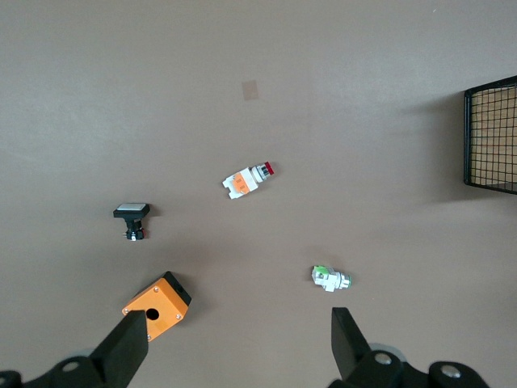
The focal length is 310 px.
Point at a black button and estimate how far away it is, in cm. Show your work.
Pixel: (131, 219)
Opposite edges: (131, 203), (131, 239)
Span in pixels = 239 - 203 = 36 px
Real span ≈ 6.3 cm
Depth = focal length * real span / span in pixels = 310 * 6.3 / 36 = 54.2 cm
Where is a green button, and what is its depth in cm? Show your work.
Pixel: (331, 279)
Opposite edges: (312, 273), (348, 287)
Span in pixels = sqrt((348 - 312)^2 + (287 - 273)^2) = 39 px
Real span ≈ 6.9 cm
Depth = focal length * real span / span in pixels = 310 * 6.9 / 39 = 54.8 cm
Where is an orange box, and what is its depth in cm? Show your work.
Pixel: (159, 304)
Opposite edges: (144, 289), (172, 326)
Span in pixels = sqrt((172 - 144)^2 + (326 - 289)^2) = 46 px
Real span ≈ 7.5 cm
Depth = focal length * real span / span in pixels = 310 * 7.5 / 46 = 50.5 cm
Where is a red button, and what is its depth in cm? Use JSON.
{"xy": [246, 179], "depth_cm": 50.4}
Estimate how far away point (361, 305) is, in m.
0.569
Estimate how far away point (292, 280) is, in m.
0.562
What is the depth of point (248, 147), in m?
0.520
